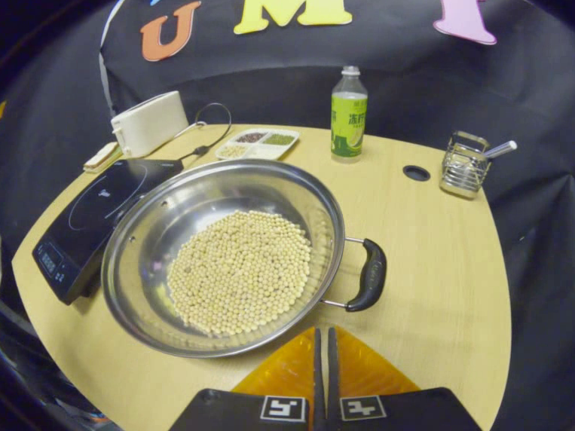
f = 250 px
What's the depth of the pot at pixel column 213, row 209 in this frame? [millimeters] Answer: The depth is 328 mm.
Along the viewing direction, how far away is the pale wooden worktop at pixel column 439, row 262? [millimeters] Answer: Maybe 255 mm.
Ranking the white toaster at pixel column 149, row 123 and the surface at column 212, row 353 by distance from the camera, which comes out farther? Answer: the white toaster at pixel column 149, row 123
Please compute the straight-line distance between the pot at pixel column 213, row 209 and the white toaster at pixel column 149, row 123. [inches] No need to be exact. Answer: The distance is about 19 in.
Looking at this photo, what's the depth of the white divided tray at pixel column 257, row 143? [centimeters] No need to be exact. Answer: Looks like 52 cm.
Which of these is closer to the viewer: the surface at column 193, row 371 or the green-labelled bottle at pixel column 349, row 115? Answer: Going with the surface at column 193, row 371.
